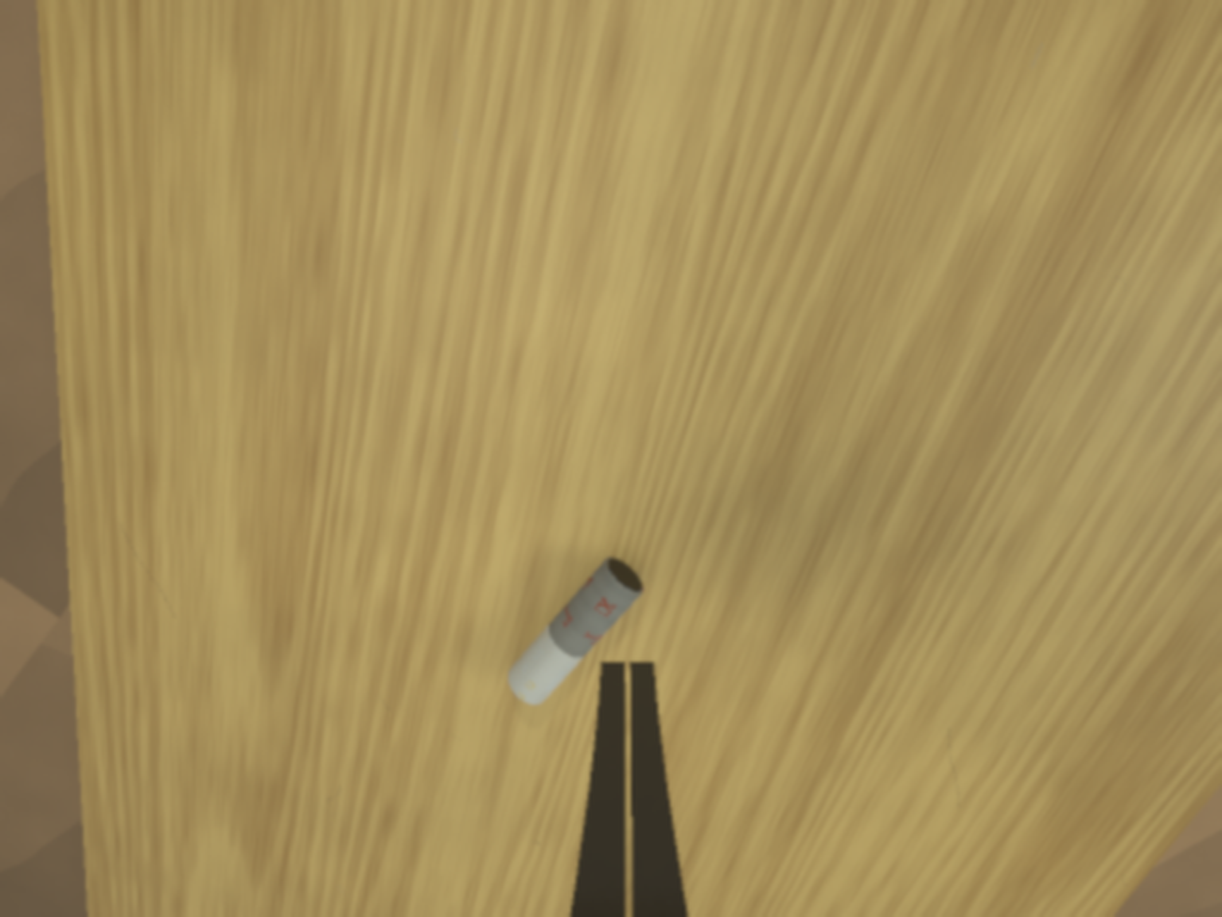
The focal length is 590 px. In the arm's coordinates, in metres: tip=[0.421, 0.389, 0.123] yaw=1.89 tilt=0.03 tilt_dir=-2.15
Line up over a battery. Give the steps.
Battery: at (576, 631)
Where the gripper would land: (631, 506)
Gap right in the picture ~ -0.015 m
Gap up in the picture ~ -0.033 m
Picture right, in the arm's axes = (cos(yaw), sin(yaw)) = (cos(1.89), sin(1.89)) = (-0.314, 0.949)
Picture up, in the arm's axes = (-sin(yaw), cos(yaw)) = (-0.949, -0.314)
Move = gap right * picture right + gap up * picture up = -0.015 * (-0.314, 0.949) + (-0.033) * (-0.949, -0.314) = (0.036, -0.004) m
Goal = tip + move = (0.421, 0.389) + (0.036, -0.004) = (0.457, 0.385) m
Length of the move = sqrt(0.036**2 + (-0.004)**2) = 0.036 m
Lined up already (within 0.02 m)? 0.036 >= 0.02, so no
